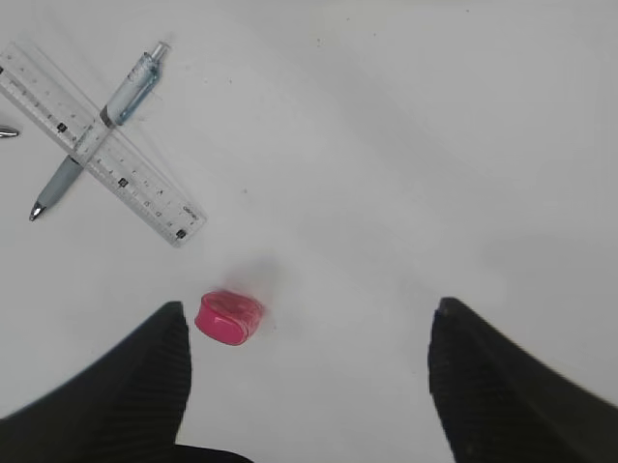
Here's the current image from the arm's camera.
**Judging by depth only, is the point at (x=69, y=428) nearer to the viewer than the point at (x=175, y=175)?**
Yes.

**Estimate the distance from the camera to the point at (x=220, y=101). Answer in a sentence.**
The point at (x=220, y=101) sits about 0.304 m away.

**does the point at (x=300, y=97) exceed 0.1 m in distance from the camera**
Yes.

